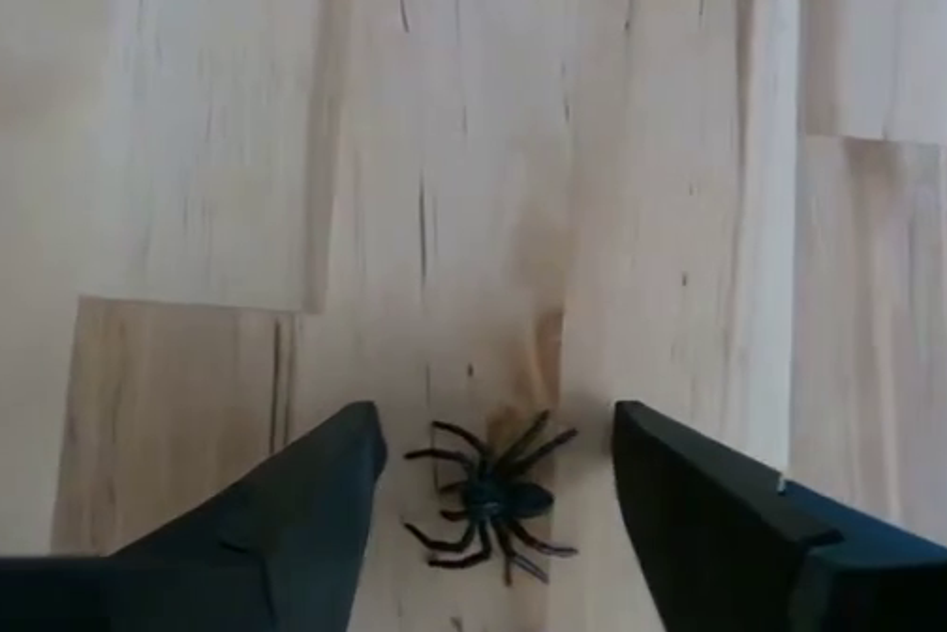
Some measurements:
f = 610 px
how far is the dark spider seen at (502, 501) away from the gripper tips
13 millimeters
